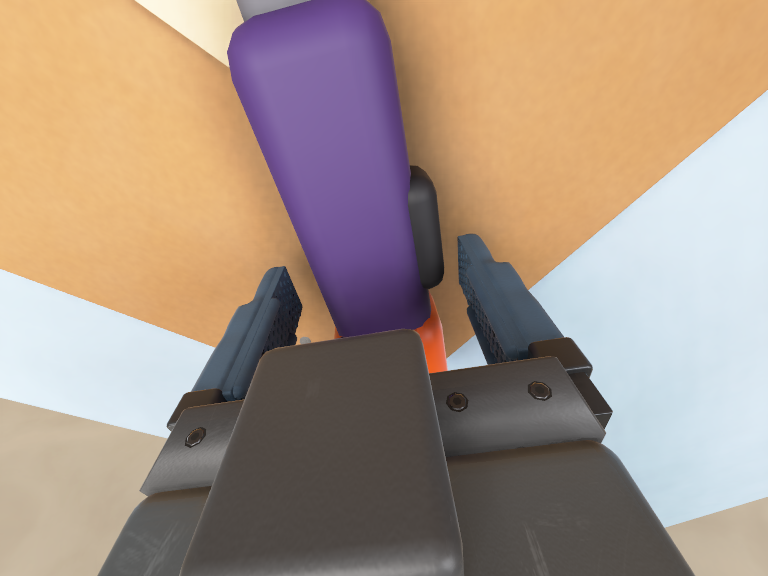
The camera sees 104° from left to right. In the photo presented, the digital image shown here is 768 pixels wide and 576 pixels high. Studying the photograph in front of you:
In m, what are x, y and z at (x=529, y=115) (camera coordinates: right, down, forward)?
(0.067, -0.079, 0.138)

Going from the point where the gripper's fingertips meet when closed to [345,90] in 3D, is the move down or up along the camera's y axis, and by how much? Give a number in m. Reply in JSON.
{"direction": "up", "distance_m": 0.051}

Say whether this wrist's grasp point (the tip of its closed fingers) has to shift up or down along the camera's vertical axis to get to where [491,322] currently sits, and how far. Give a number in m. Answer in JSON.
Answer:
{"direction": "down", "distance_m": 0.019}

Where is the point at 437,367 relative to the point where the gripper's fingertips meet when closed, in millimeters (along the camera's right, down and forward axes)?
(34, 51, 6)

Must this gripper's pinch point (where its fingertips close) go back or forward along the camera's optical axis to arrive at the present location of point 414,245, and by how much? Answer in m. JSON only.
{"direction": "back", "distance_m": 0.031}

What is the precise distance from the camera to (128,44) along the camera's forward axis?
118 mm

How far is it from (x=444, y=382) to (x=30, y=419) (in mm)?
2087

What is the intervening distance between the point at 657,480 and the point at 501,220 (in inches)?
19.35

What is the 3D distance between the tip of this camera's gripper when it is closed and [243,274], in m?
0.084

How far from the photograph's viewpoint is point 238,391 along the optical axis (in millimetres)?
94

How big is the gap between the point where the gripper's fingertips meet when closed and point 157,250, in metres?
0.125

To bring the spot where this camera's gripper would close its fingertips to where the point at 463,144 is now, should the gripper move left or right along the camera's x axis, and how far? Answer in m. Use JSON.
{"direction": "right", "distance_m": 0.043}

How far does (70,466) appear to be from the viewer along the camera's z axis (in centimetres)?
129.8

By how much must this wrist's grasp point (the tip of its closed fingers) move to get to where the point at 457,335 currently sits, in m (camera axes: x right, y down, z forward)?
(0.059, 0.043, 0.063)

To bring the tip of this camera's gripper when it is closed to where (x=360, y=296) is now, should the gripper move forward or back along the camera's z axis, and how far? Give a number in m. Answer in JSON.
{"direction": "back", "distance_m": 0.024}

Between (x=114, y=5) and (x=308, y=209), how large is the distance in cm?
10.5

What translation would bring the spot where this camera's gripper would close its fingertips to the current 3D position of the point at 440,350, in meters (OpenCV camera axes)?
(0.035, 0.041, 0.003)

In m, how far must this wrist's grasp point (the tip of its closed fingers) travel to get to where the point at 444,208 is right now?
0.052

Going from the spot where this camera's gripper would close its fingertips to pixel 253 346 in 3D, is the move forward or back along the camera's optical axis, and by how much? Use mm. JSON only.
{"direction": "back", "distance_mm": 50}

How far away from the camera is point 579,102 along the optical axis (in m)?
0.136
